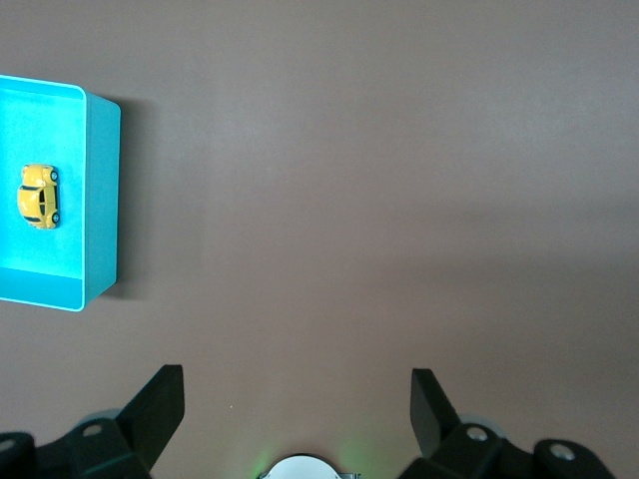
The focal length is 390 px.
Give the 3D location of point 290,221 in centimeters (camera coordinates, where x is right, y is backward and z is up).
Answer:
(-5.3, -62.8, 3.7)

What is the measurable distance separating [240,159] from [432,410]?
1.808 ft

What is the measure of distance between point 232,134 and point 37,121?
12.55 inches

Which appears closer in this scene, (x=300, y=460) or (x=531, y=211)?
(x=531, y=211)

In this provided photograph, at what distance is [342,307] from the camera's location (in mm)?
653

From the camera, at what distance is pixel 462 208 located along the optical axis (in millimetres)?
610

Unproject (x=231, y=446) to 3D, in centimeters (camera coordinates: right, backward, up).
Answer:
(-17.1, -71.9, -38.0)

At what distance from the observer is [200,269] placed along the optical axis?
65.2cm

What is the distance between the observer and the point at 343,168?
607 millimetres

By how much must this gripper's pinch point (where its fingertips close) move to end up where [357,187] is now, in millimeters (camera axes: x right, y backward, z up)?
(66, -447, 152)

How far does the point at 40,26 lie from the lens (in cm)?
58.6

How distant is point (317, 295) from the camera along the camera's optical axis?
0.651 m

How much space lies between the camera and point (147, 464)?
0.126 meters

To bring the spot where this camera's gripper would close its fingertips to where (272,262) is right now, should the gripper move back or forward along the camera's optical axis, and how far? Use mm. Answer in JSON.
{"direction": "forward", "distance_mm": 479}

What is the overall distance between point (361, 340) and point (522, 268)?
11.38 inches

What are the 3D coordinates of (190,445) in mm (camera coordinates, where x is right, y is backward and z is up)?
(-250, -723, -380)

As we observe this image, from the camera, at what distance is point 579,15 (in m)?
0.547

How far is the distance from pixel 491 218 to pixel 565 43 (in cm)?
26.9

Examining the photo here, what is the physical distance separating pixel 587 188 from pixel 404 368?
1.350 feet

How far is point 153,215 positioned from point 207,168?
12.2 cm

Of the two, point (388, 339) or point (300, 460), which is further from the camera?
point (300, 460)

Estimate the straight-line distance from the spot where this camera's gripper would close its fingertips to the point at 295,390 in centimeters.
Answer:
56.2

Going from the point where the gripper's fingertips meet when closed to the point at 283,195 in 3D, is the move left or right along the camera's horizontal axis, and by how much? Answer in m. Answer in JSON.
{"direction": "left", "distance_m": 0.053}

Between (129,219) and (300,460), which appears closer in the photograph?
(129,219)

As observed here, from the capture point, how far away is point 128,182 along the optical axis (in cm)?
62.9
